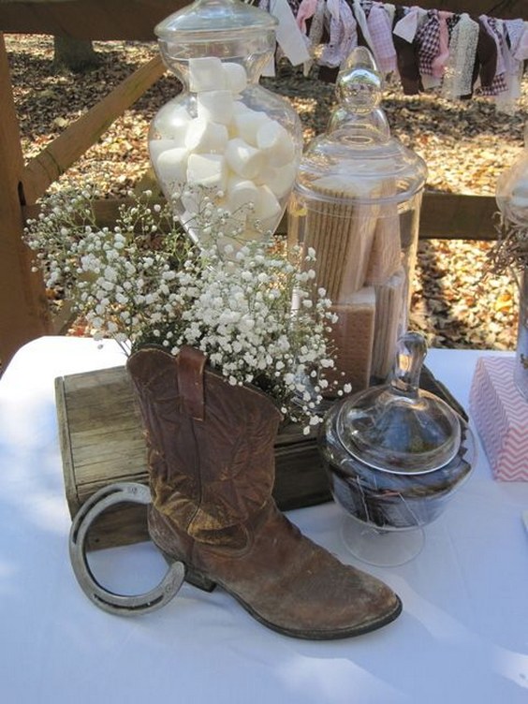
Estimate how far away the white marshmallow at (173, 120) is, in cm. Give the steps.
Endpoints: (180, 104), (165, 138)
Actual size ≈ 4.6 cm
Size in pixels = sqrt((180 - 165)^2 + (138 - 104)^2) = 37 px
Focal length ≈ 670 px
Distance from the camera = focal length * actual size / size in pixels = 670 * 4.6 / 37 = 83.3 cm
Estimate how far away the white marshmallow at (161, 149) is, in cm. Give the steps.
Endpoints: (150, 158), (177, 143)
Actual size ≈ 3.8 cm
Size in pixels = sqrt((177 - 150)^2 + (158 - 143)^2) = 31 px
Distance from the camera = focal length * actual size / size in pixels = 670 * 3.8 / 31 = 82.1 cm
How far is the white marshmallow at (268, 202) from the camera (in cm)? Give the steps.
Endpoints: (265, 184), (265, 220)
Actual size ≈ 4.2 cm
Size in pixels = 220 - 184 = 36 px
Distance from the camera = focal length * actual size / size in pixels = 670 * 4.2 / 36 = 78.2 cm
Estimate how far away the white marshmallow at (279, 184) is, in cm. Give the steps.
Endpoints: (271, 191), (297, 165)
Actual size ≈ 4.5 cm
Size in pixels = sqrt((297 - 271)^2 + (191 - 165)^2) = 37 px
Distance from the camera = focal length * actual size / size in pixels = 670 * 4.5 / 37 = 81.5 cm
